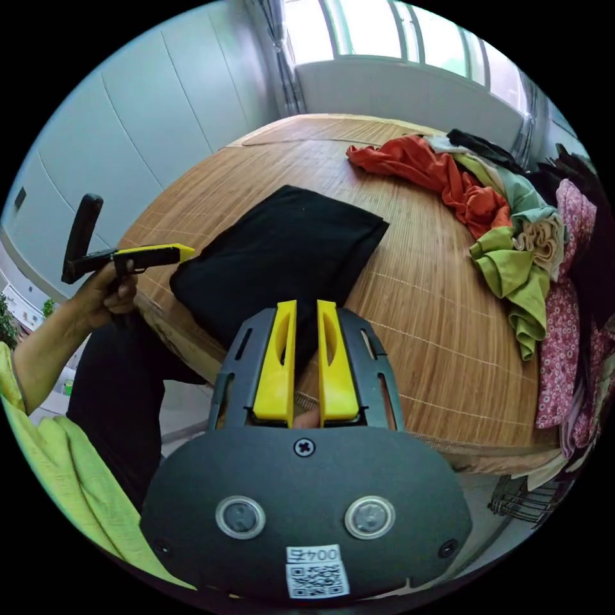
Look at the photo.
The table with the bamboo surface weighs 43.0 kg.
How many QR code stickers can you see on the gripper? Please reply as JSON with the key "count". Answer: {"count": 1}
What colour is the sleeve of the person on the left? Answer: The sleeve is yellow-green.
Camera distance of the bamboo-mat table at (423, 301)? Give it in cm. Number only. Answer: 30.7
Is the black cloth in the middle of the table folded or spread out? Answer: The black cloth is folded.
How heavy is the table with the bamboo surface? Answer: 43.0 kg
